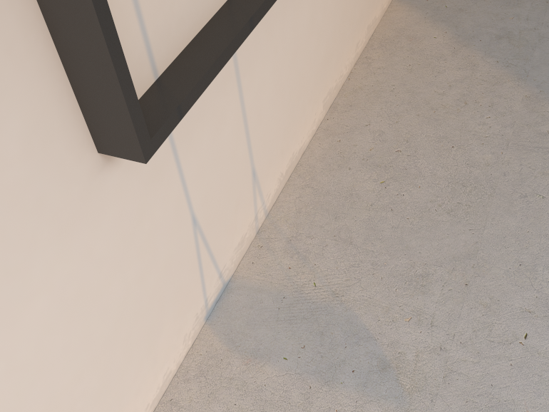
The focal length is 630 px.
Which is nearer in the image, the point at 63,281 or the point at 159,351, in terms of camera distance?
the point at 63,281

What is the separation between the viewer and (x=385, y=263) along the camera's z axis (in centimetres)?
190

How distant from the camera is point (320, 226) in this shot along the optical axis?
2036 mm

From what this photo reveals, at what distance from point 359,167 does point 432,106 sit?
1.43 ft

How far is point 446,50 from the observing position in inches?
105

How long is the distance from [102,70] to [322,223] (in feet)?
3.72

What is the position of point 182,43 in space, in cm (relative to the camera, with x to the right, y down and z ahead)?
(-19, -34, 135)

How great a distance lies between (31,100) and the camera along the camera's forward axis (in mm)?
1013

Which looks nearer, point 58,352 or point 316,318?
point 58,352

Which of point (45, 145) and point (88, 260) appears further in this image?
point (88, 260)

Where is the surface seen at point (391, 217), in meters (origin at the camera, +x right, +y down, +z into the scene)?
(0.38, 0.04, 2.03)

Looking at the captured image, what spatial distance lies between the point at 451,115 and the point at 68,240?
1.64 meters

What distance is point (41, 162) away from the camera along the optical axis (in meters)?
1.06

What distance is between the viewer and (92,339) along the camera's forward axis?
4.27ft

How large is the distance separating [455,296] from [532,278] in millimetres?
237

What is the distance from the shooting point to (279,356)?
171 centimetres

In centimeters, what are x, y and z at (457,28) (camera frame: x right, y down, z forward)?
(80, -77, 278)

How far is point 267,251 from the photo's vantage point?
198 centimetres

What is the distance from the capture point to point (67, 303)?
1.20m

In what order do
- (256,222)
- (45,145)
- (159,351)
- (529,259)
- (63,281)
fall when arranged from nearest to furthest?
(45,145) < (63,281) < (159,351) < (529,259) < (256,222)

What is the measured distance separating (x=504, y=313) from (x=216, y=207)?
855mm

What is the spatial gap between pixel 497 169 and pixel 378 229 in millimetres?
494

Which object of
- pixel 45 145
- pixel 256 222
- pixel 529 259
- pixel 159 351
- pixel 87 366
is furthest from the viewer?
pixel 256 222
